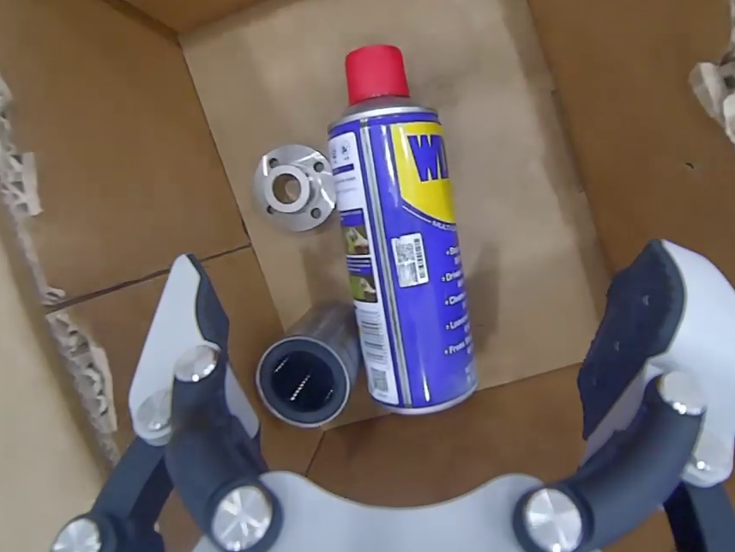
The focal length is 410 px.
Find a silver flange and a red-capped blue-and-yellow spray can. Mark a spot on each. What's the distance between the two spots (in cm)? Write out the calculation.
Silver flange: at (292, 187), depth ≈ 26.6 cm
Red-capped blue-and-yellow spray can: at (403, 255), depth ≈ 20.5 cm
Difference across the image ≈ 8.2 cm
Depth difference = 26.6 - 20.5 = 6.1 cm
Distance = sqrt(difference across the image^2 + depth difference^2) = sqrt(8.2^2 + 6.1^2) = 10.2 cm
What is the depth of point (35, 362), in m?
0.129
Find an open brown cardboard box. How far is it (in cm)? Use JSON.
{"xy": [94, 124], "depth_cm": 17.5}
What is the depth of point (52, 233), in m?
0.142
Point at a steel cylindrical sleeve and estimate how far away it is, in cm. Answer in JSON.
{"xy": [309, 375], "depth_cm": 22.5}
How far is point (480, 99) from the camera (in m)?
0.254
